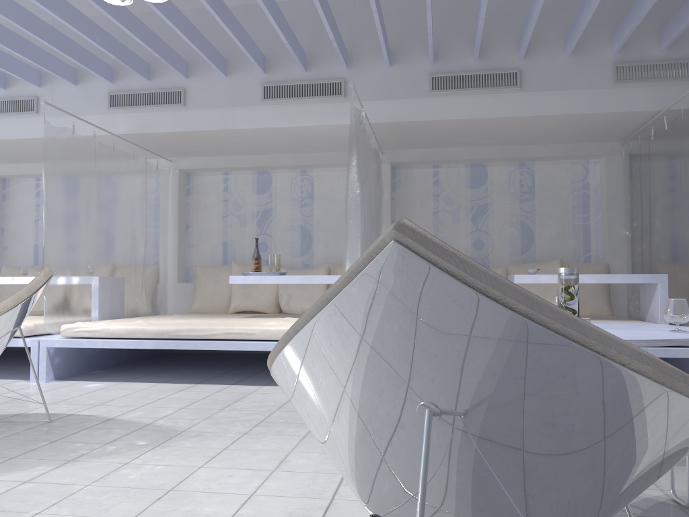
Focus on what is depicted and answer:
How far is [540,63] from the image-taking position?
469 centimetres

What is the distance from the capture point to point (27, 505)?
5.94ft

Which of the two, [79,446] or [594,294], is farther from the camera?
[594,294]

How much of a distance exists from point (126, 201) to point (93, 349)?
1372 mm

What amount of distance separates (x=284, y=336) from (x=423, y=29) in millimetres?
4347

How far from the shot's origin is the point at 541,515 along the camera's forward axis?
975 millimetres

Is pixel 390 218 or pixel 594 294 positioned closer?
pixel 594 294

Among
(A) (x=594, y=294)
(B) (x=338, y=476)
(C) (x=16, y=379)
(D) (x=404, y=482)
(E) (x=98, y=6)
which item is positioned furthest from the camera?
(A) (x=594, y=294)

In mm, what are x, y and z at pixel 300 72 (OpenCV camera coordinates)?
(-369, -1559, 5000)

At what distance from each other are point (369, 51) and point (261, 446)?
3.53m

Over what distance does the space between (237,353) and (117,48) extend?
296 centimetres

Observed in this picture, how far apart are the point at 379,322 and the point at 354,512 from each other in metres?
1.07

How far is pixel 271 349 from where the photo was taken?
153 inches

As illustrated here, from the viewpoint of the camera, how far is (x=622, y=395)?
2.80 feet

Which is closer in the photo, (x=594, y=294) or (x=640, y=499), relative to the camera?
(x=640, y=499)

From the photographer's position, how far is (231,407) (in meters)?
3.27

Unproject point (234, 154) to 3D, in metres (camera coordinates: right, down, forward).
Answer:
(-1.11, -1.05, 6.04)

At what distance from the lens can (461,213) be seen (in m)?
5.92

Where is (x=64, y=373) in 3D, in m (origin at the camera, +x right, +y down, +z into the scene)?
(-2.03, 0.84, 4.34)

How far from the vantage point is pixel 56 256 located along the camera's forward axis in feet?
14.3

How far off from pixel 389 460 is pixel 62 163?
13.6 ft

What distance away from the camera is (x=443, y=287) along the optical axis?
0.82 metres

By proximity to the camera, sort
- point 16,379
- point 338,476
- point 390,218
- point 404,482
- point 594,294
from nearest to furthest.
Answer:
point 404,482 → point 338,476 → point 16,379 → point 594,294 → point 390,218
